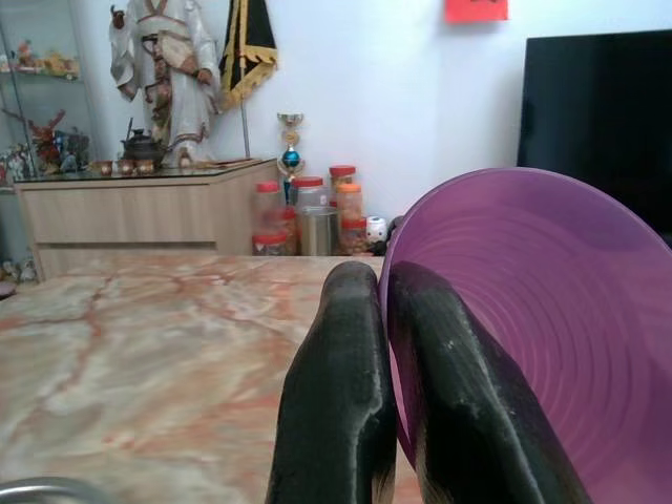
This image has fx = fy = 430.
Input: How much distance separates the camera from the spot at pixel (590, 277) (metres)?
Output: 0.121 metres
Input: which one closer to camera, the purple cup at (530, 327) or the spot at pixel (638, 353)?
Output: The spot at pixel (638, 353)
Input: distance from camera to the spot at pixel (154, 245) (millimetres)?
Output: 1084 millimetres
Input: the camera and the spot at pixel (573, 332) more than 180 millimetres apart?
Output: No
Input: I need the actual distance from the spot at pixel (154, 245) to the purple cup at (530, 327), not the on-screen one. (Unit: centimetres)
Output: 108.3 centimetres
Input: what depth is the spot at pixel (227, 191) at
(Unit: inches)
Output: 43.1 inches
